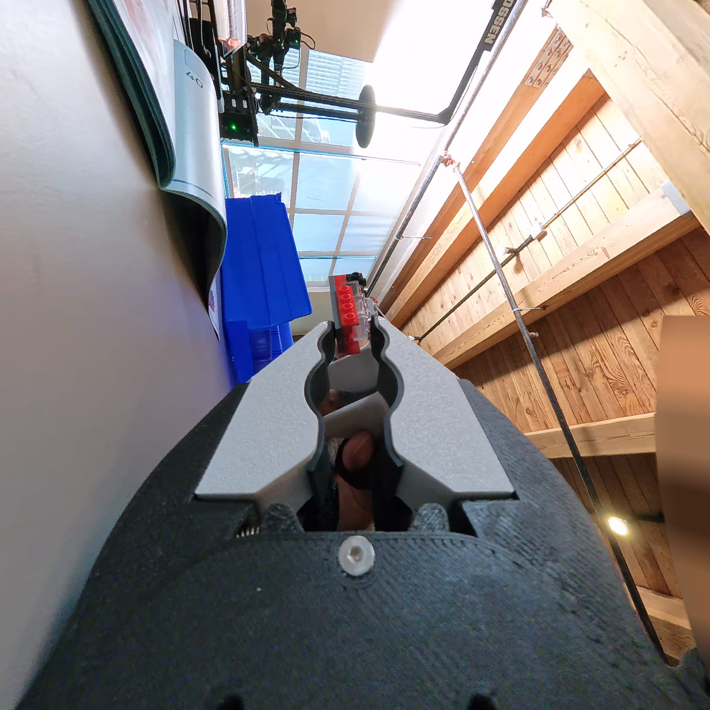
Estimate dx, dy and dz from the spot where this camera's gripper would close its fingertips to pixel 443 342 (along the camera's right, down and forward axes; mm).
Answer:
(1285, -163, 4152)

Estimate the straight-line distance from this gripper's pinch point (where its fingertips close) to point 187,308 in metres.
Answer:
0.101

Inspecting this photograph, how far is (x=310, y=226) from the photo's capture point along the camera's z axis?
3770 mm

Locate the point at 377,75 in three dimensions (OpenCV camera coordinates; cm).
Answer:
(17.3, -215.8, 230.4)

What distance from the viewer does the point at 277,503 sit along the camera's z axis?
0.211ft

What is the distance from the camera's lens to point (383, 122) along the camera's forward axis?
2.694m

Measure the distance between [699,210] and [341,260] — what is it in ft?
12.213

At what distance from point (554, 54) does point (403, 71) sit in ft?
3.733

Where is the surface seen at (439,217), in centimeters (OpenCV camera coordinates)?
(103.2, -168.9, 365.4)

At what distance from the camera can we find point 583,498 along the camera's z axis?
8.560ft

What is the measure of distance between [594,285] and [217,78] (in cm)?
281.4

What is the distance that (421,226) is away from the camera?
12.881 feet

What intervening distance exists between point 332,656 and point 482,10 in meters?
3.306

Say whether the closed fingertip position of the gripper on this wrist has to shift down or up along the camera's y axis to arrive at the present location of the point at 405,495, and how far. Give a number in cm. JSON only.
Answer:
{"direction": "down", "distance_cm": 5.0}

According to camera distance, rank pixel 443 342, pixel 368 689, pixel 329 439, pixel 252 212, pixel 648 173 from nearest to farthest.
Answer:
pixel 368 689
pixel 329 439
pixel 252 212
pixel 648 173
pixel 443 342

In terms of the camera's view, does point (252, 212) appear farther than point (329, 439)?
Yes

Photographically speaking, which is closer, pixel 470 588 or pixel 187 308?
pixel 470 588

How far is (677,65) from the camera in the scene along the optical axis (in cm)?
132.0

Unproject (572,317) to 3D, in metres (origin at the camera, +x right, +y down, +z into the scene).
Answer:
(1.849, -0.316, 2.531)

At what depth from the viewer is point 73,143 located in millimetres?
70

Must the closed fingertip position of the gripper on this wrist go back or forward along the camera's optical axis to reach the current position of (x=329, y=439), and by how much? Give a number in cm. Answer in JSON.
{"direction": "forward", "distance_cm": 4.4}

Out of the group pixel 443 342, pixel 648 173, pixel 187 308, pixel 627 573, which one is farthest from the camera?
pixel 443 342

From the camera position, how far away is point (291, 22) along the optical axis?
4.490ft

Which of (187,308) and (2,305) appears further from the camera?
(187,308)

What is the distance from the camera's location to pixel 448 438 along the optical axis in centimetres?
7.6

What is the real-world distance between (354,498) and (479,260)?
380.5 centimetres

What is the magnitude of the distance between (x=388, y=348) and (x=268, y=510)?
68 millimetres
